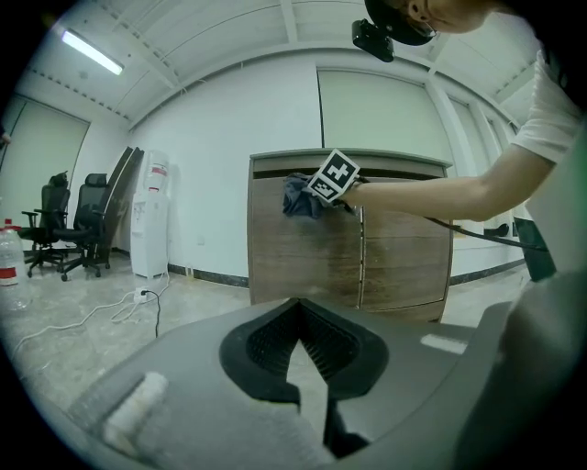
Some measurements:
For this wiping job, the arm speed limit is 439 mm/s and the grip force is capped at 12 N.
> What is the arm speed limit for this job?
The arm speed limit is 439 mm/s.
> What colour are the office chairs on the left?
The office chairs are black.
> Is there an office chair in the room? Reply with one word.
Yes
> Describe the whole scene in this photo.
A person is reaching out an arm and holding a dark cloth against the front of a wooden cabinet in a room with pale walls. Black gripper jaws are in the foreground over a grey surface. Office chairs and a tall white appliance stand on the left.
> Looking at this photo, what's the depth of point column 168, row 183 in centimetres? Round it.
118
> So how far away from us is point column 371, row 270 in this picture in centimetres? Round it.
40
